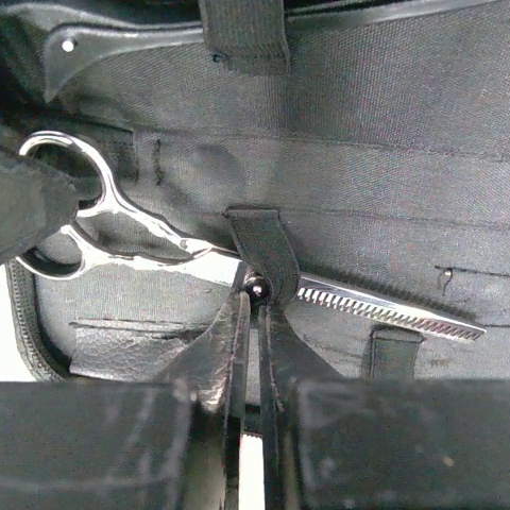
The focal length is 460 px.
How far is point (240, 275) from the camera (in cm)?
14.4
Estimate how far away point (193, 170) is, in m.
0.135
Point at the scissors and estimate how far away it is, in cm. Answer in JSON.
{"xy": [214, 265], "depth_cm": 14.3}
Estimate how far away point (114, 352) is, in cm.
16.1
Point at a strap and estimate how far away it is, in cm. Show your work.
Location: (244, 37)
Opposite edges: (204, 37), (285, 37)
Size in the image = 285 − 204 = 81 px
Physical size ≈ 1.6 cm
Depth = focal length × physical size / size in the image = 460 × 1.6 / 81 = 9.1 cm
